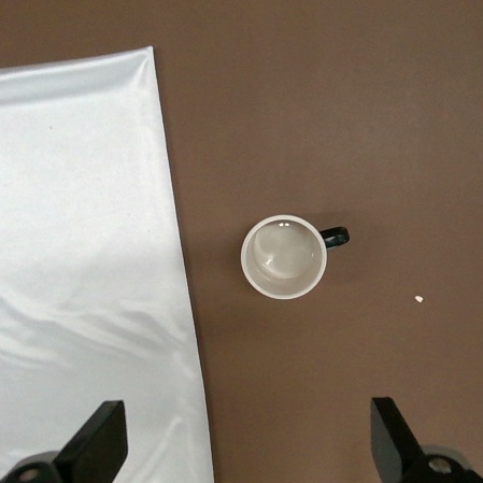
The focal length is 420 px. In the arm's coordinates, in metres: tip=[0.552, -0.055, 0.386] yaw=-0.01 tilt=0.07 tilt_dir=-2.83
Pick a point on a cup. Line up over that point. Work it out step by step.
Cup: at (285, 249)
Spot straight below the gripper: (285, 258)
Error right in the image ≈ 0.001 m
Error up in the image ≈ 0.012 m
Image right, in the arm's axes = (cos(yaw), sin(yaw)) = (cos(-0.01), sin(-0.01)) = (1.000, -0.010)
Image up, in the arm's axes = (-sin(yaw), cos(yaw)) = (0.010, 1.000)
Move = error right × image right + error up × image up = 0.001 × (1.000, -0.010) + 0.012 × (0.010, 1.000) = (0.001, 0.012) m
New position = tip + move = (0.552, -0.055) + (0.001, 0.012) = (0.553, -0.043) m
Distance to move = √(0.001² + 0.012²) = 0.012 m
Lined up to begin with (within 0.02 m)? 0.012 < 0.02, so yes
